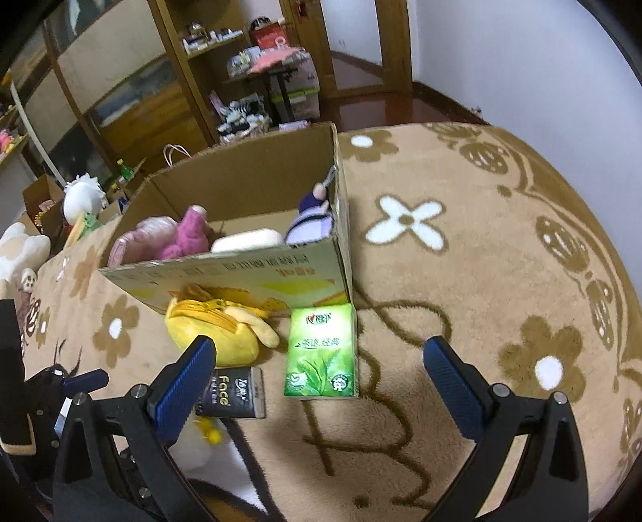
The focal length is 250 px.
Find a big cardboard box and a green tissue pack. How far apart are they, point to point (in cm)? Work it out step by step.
Big cardboard box: pixel (240, 276), depth ≈ 16.3 cm
Green tissue pack: pixel (323, 353), depth ≈ 17.4 cm
Gap in the image plane ≈ 8.0 cm
Depth gap = 17.4 - 16.3 = 1.1 cm
Straight-line distance = √(gap in the image plane² + depth gap²) = √(8.0² + 1.1²) = 8.1 cm
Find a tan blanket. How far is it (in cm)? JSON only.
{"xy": [461, 281], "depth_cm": 20.6}
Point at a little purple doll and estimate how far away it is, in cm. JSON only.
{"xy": [311, 224], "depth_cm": 19.0}
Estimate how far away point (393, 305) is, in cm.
21.1
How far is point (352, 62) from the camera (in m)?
1.39
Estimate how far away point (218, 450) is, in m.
0.17
